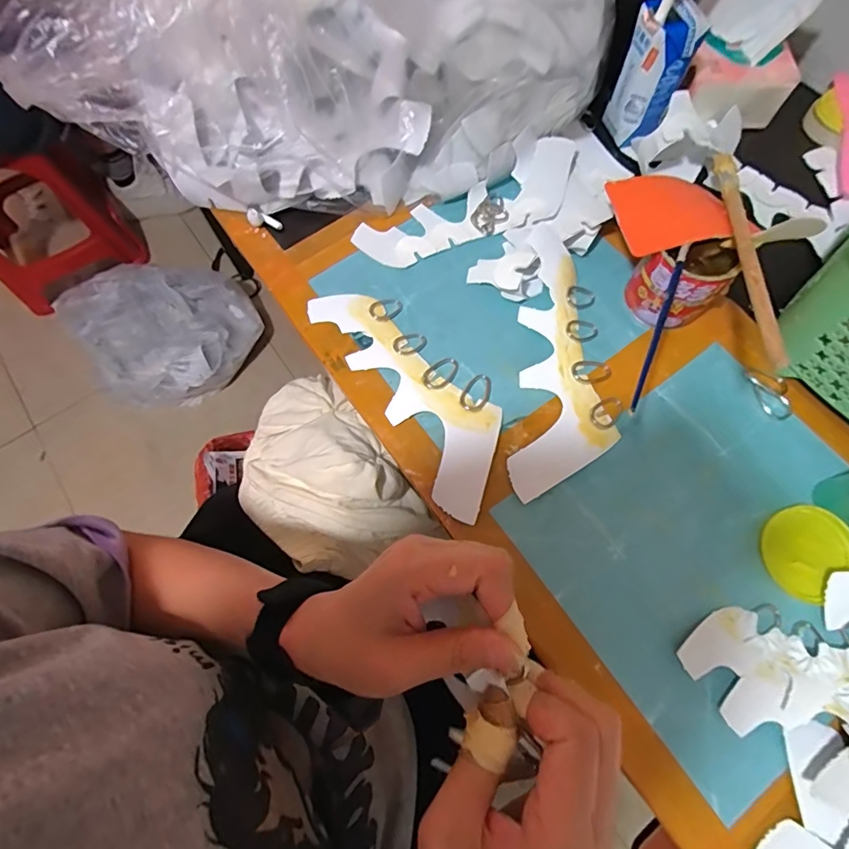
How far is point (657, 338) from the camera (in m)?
0.32
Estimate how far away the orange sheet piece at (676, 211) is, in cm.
36.5
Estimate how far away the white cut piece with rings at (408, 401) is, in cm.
38.1
